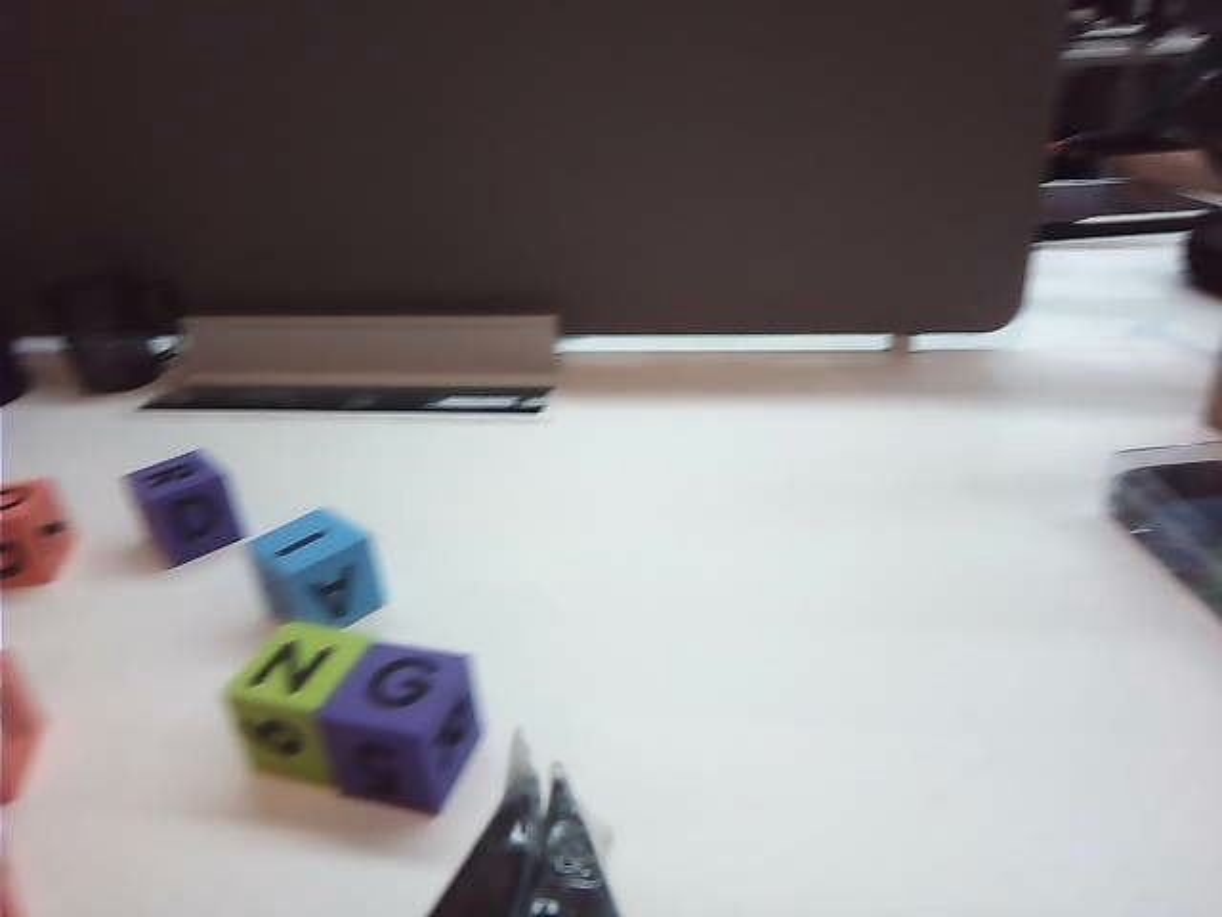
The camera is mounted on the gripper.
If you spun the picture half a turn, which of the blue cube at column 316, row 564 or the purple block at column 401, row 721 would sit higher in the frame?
the purple block
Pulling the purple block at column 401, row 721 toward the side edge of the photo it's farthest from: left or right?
right
